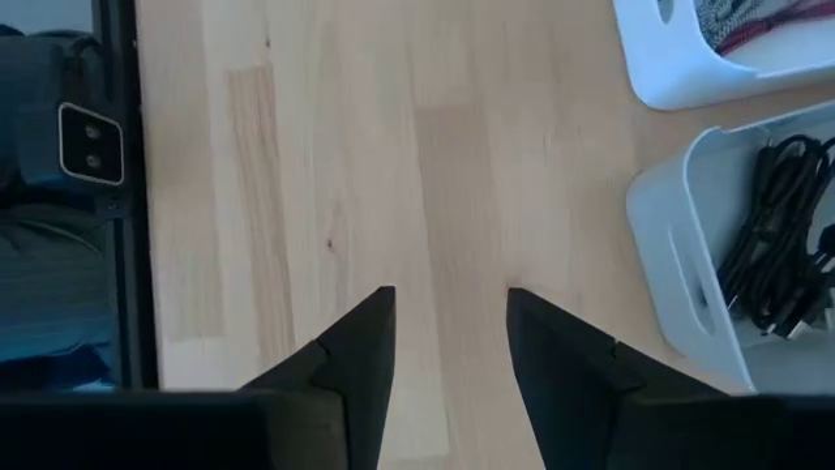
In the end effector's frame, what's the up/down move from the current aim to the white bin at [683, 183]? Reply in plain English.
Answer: Measured in the wrist cam image, the white bin at [683, 183]'s vertical distance from the end effector's aim line is 0.3 inches up.
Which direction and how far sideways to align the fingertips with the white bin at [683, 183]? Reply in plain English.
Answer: Compared with the fingertips, the white bin at [683, 183] sits off to the side by 4.6 inches to the right.
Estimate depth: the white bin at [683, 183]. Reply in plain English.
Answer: Seen from the camera, the white bin at [683, 183] lies at a depth of 7.8 inches.
